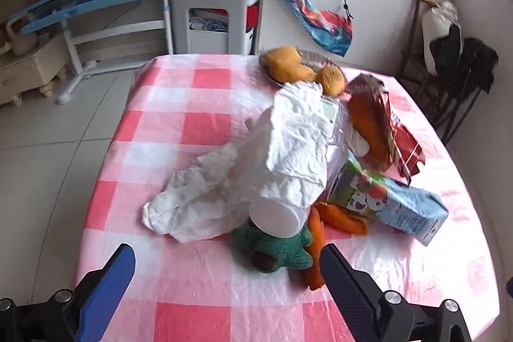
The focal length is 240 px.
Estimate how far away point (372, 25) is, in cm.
89.4
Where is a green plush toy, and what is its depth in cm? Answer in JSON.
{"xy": [273, 248], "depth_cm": 16.7}
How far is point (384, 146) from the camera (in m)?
0.220
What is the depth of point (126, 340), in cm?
13.8
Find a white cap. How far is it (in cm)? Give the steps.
Location: (275, 218)
Edge pixels: (249, 211), (303, 225)
Apparent size = √((303 - 249)² + (225 - 211)²) = 56 px
Physical size ≈ 3.8 cm
Distance = focal length · physical size / apparent size = 240 · 3.8 / 56 = 16.3 cm
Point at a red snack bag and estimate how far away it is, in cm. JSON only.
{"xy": [389, 126], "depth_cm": 20.7}
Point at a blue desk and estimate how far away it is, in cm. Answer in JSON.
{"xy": [90, 0], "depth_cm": 58.7}
